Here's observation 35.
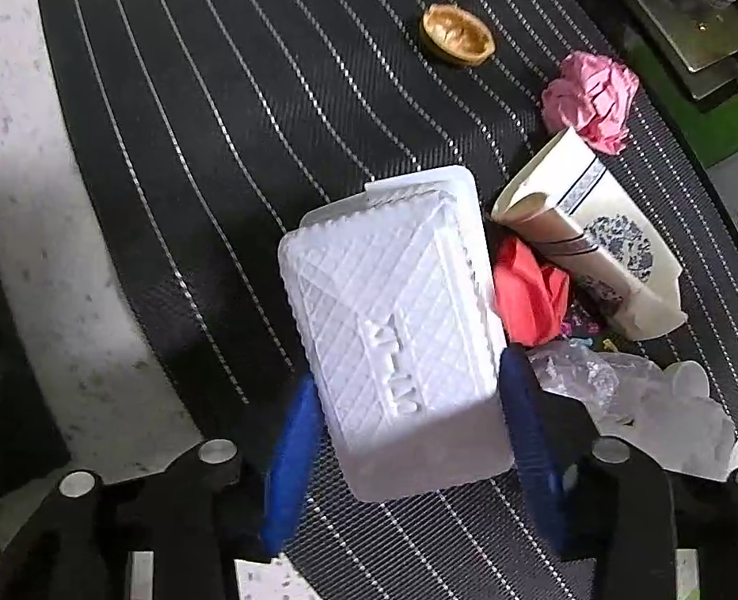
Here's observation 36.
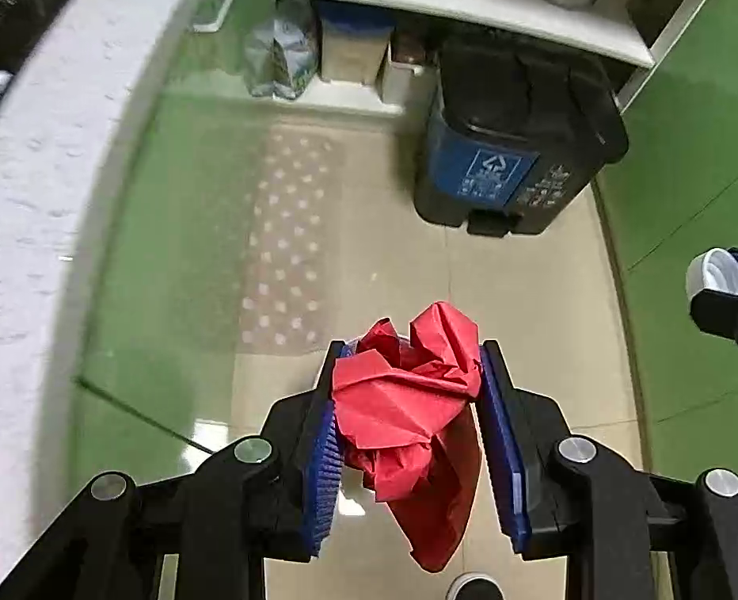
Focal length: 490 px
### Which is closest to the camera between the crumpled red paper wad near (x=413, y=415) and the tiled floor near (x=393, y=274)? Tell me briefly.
The crumpled red paper wad is closer.

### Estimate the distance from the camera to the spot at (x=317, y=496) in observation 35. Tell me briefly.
The spot at (x=317, y=496) in observation 35 sits about 16.2 cm away.

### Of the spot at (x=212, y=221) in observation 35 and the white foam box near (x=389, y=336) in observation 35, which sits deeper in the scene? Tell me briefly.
The spot at (x=212, y=221) in observation 35 is more distant.

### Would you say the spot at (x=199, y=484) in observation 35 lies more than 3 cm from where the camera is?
Yes

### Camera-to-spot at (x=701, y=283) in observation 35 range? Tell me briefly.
Close to 22.9 cm.

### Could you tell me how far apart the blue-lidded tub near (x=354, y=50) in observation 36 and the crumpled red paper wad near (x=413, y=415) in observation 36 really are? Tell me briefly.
Close to 112.0 cm.

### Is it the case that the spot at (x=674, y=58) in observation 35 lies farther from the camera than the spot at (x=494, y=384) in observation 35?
Yes

